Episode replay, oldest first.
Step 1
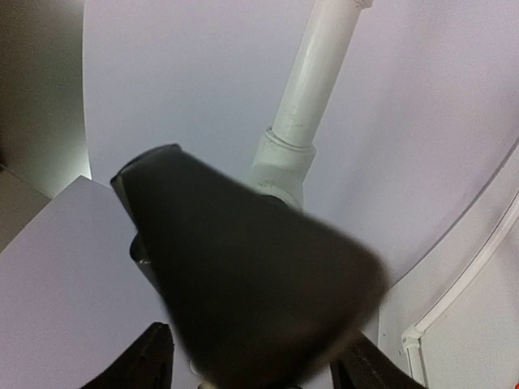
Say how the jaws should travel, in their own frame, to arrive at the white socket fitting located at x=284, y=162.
Right by 1.9 centimetres, up by 3.6 centimetres and forward by 8.5 centimetres

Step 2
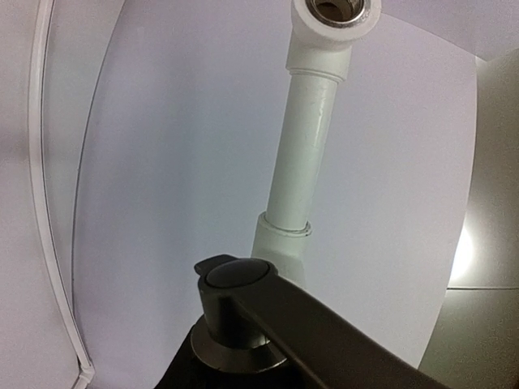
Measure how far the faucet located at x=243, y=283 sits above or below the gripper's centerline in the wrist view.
Up by 4.0 centimetres

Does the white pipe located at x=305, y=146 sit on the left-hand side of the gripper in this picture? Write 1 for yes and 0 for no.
0

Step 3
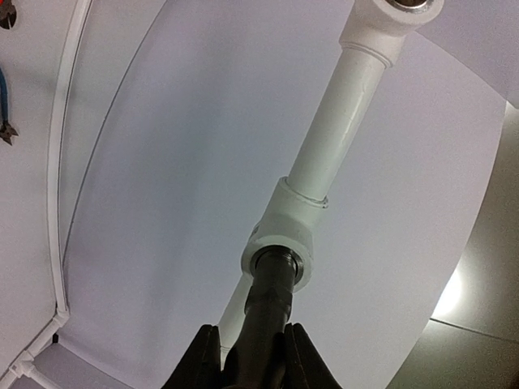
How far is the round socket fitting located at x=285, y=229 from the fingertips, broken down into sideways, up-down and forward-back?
Right by 1.8 centimetres, up by 1.1 centimetres and forward by 5.6 centimetres

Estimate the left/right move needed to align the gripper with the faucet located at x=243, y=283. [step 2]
Left by 0.2 centimetres

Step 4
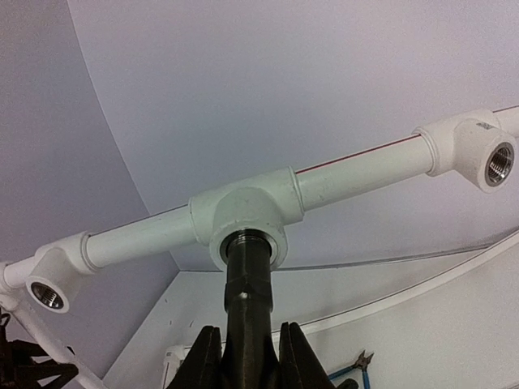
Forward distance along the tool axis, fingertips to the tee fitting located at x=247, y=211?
5.2 centimetres

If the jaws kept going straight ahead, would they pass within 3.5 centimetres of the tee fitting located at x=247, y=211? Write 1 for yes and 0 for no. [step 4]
1

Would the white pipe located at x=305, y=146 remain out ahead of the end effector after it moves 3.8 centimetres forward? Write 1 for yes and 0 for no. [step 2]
1

